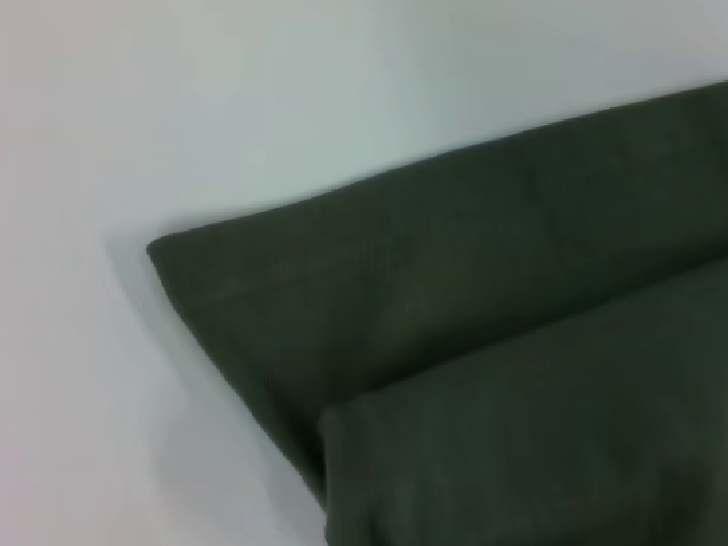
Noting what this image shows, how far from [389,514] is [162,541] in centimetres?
5.3

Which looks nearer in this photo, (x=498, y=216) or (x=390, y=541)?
(x=390, y=541)

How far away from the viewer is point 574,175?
0.249 m

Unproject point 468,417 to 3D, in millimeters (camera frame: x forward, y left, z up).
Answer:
(204, -26, -36)

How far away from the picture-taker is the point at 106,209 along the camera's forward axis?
21.1cm

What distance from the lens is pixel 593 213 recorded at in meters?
0.246

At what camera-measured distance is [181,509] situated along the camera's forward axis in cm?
19.2

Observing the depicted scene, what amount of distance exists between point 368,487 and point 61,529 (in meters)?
0.071

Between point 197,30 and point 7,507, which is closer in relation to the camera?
point 7,507

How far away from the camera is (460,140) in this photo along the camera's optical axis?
24.2 centimetres

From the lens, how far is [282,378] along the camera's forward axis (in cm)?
20.7

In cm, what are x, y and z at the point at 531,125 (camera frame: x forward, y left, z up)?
(25.0, -5.0, 4.4)

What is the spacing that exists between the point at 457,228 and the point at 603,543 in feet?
0.297

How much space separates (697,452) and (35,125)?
0.192 m

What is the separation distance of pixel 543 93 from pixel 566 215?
0.130ft

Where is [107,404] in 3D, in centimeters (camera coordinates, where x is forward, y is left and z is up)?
(19.6, 6.2, -3.2)

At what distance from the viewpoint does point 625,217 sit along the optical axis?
24.8cm

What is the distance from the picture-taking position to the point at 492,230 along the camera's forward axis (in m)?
0.236

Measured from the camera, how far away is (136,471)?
19.2cm

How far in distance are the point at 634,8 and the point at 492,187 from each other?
87 mm

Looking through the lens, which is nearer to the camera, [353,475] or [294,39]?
[353,475]
